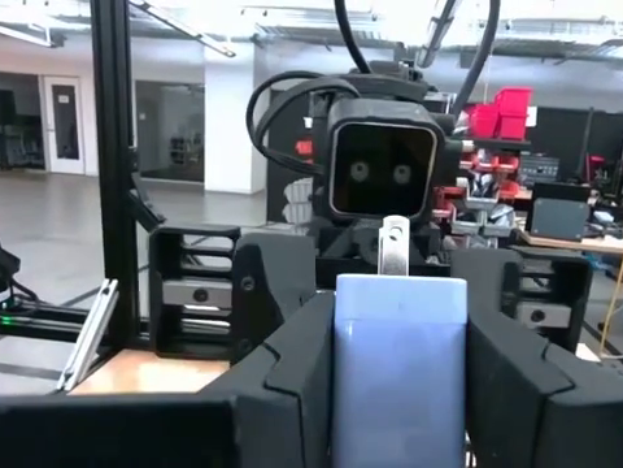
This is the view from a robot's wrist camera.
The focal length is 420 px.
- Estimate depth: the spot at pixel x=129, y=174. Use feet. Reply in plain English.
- I'd say 1.9 feet.
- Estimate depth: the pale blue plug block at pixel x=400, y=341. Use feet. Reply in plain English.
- I'd say 0.3 feet.
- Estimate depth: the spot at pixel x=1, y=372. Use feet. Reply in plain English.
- I'd say 6.6 feet.
